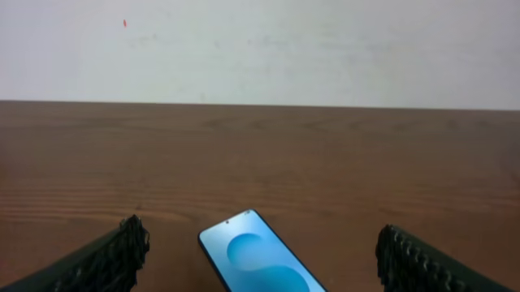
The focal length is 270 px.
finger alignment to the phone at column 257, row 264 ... Left 4 mm, down 149 mm.
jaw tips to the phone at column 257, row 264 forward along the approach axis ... 113 mm.
